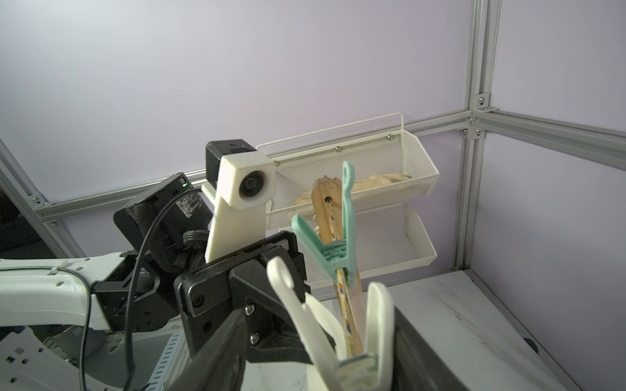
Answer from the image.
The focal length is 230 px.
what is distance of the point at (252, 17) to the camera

That's 0.415 m.

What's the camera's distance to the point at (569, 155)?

The point at (569, 155) sits about 0.349 m away.

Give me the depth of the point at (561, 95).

About 0.346 m from the camera.

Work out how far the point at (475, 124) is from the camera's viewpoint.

About 0.493 m from the camera.

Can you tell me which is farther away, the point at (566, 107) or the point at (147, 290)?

The point at (566, 107) sits farther back.

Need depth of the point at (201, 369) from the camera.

The camera is 0.064 m from the point at (201, 369).

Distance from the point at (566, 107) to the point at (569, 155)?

Approximately 0.067 m.

